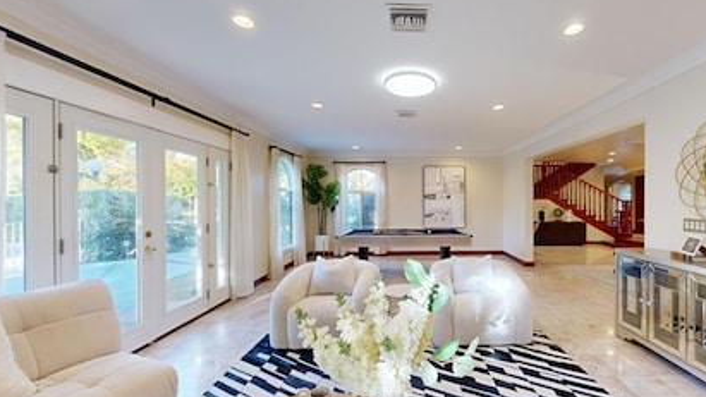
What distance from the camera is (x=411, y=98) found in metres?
4.05

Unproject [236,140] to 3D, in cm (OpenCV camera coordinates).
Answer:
(-147, -80, 522)

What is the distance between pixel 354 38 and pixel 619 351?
3.53 meters

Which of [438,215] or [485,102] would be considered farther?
[438,215]

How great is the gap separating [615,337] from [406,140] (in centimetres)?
487

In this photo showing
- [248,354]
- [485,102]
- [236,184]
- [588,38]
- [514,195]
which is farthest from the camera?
[514,195]

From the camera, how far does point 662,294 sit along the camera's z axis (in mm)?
2425

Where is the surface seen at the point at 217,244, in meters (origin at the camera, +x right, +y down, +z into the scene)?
(-1.63, 0.61, 4.98)

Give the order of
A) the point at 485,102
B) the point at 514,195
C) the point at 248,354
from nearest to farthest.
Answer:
the point at 248,354, the point at 485,102, the point at 514,195

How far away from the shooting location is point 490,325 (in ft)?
10.0

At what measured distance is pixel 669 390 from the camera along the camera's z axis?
82.1 inches

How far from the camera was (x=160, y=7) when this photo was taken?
2.54 m

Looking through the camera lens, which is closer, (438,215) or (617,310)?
(617,310)

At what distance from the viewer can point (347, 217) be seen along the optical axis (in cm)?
857

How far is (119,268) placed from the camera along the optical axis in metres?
3.57

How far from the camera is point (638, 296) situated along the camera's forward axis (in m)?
2.70

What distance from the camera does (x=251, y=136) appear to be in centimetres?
585

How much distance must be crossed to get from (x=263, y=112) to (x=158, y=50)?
1.93m

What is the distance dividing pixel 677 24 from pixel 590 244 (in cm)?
900

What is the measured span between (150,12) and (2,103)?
985 millimetres

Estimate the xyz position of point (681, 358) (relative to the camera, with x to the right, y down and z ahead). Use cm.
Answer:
(256, 125, 221)

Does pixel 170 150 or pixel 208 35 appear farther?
pixel 170 150

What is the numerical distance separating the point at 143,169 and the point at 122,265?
0.90m
